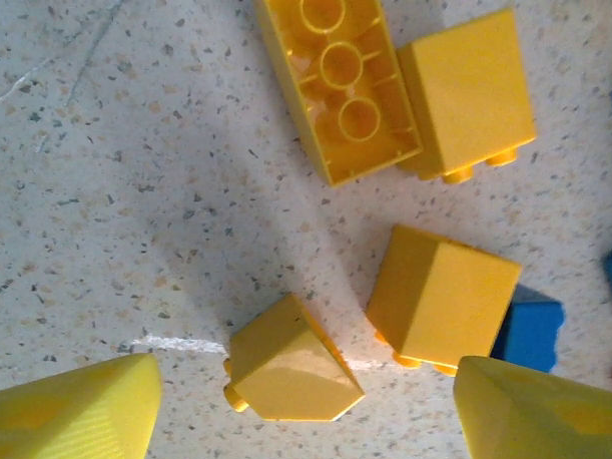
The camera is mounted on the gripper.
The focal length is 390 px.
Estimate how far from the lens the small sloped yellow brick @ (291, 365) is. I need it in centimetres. Around 11.5 cm
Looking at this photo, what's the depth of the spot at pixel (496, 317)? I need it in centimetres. Around 12.6 cm
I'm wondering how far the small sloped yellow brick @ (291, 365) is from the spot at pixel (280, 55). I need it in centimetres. Around 8.9 cm
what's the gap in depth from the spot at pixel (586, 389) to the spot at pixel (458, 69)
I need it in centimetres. Around 3.6 cm
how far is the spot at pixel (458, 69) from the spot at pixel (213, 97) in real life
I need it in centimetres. Around 7.4 cm
